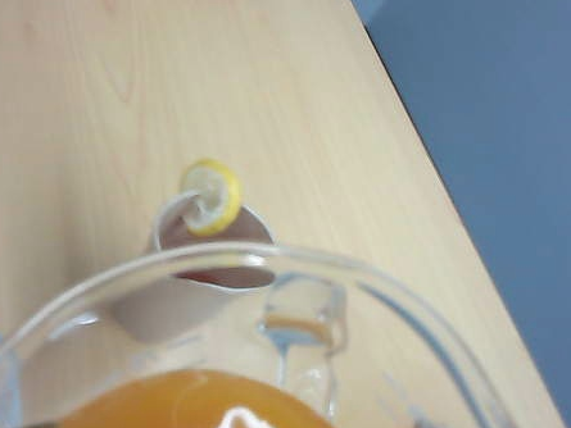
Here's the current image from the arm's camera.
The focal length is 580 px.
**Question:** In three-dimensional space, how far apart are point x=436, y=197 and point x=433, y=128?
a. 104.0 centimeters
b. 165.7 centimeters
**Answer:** b

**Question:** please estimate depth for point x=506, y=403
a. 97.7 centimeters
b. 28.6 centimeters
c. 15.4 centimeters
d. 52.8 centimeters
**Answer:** d

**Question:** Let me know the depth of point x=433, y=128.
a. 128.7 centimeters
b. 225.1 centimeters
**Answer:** b

